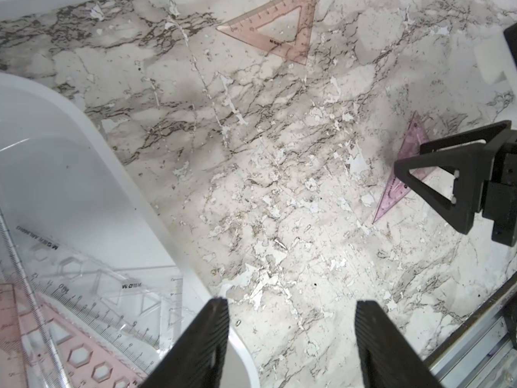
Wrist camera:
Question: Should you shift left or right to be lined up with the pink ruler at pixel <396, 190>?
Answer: right

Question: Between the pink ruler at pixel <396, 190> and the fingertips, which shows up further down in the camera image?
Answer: the fingertips

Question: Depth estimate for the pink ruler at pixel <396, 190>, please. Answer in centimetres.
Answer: 28.3

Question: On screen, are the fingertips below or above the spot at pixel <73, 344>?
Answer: above

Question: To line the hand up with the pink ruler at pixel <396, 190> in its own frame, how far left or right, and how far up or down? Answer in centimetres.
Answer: right by 11.6, then down by 6.3

